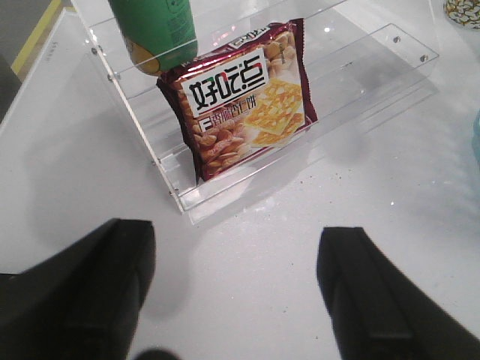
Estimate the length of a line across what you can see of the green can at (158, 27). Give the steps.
Physical size ≈ 6.1 cm
Edges: (124, 41), (191, 15)
Size in pixels = √((191 - 124)² + (41 - 15)²) = 72 px
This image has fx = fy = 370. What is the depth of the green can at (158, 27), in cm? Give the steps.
Distance = focal length · physical size / size in pixels = 370 · 6.1 / 72 = 31.3 cm
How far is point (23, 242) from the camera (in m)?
0.37
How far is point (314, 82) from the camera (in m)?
0.47
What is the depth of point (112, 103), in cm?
46.7
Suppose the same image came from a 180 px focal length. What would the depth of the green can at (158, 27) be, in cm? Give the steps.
Distance = focal length · physical size / size in pixels = 180 · 6.1 / 72 = 15.2 cm
